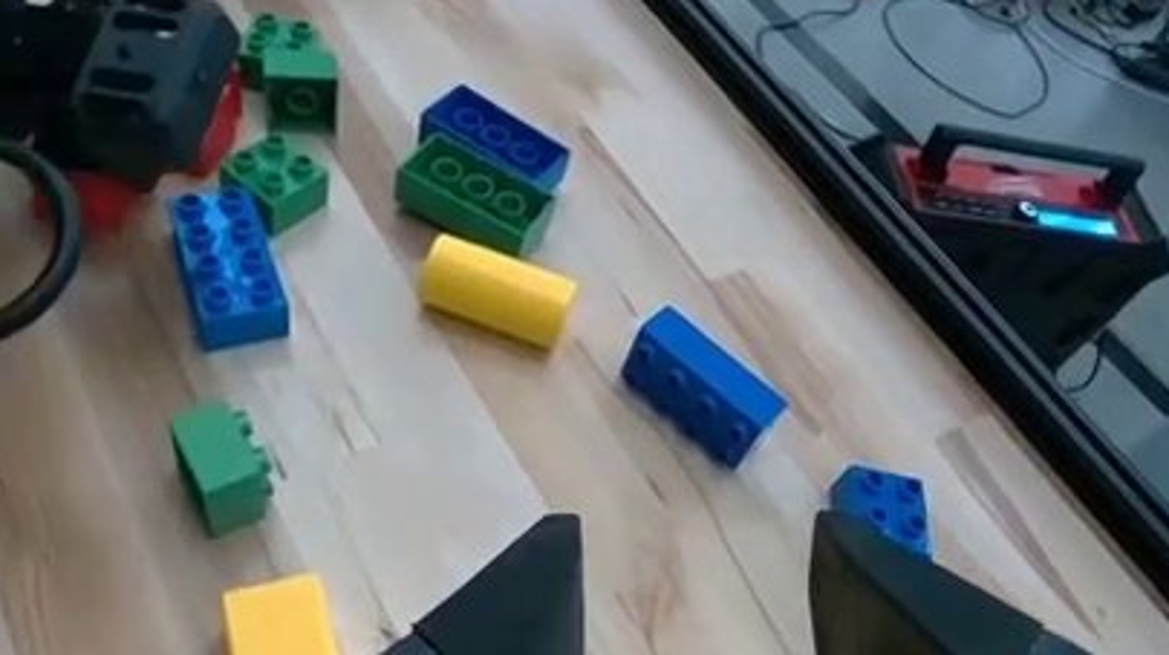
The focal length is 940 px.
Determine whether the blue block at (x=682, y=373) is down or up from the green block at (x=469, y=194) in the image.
down
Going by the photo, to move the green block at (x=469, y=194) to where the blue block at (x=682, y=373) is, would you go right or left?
right
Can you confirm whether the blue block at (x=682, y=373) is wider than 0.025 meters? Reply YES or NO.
YES
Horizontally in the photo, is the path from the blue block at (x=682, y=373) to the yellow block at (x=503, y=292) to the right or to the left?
left
